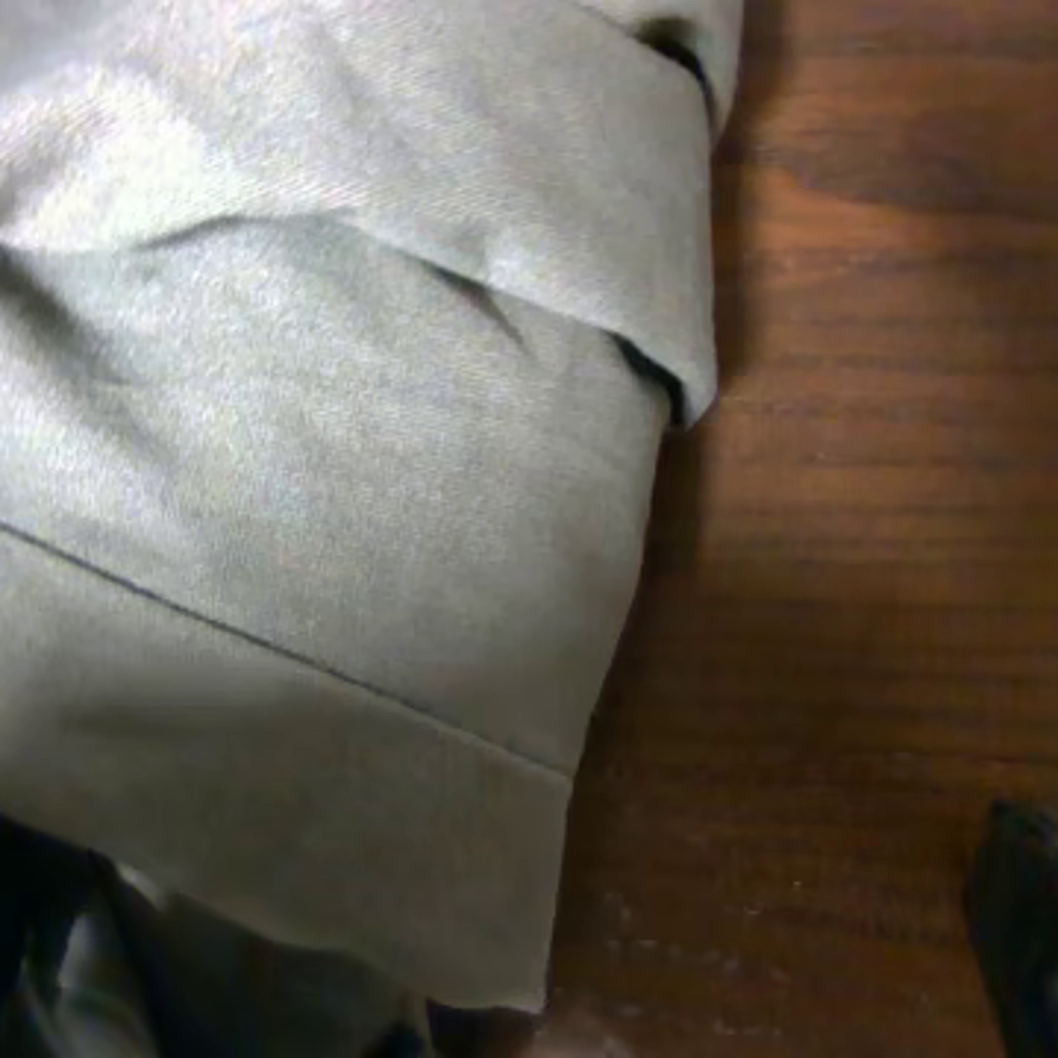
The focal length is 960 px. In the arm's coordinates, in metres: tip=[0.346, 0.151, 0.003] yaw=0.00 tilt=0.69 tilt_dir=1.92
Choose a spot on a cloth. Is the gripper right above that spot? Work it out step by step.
Cloth: pixel (119, 310)
Going straight down, the gripper lands at: (497, 875)
Offset right in the picture ≈ -0.036 m
Offset up in the picture ≈ 0.056 m
Picture right, in the arm's axes = (cos(yaw), sin(yaw)) = (cos(0.00), sin(0.00)) = (1.000, 0.000)
Picture up, in the arm's axes = (-sin(yaw), cos(yaw)) = (0.000, 1.000)
Move = offset right * picture right + offset up * picture up = -0.036 * (1.000, 0.000) + 0.056 * (0.000, 1.000) = (-0.036, 0.056) m
New position = tip + move = (0.346, 0.151) + (-0.036, 0.056) = (0.310, 0.207) m
Distance to move = sqrt((-0.036)^2 + 0.056^2) = 0.067 m
Lined up (within 0.02 m)? 0.067 >= 0.02, so no
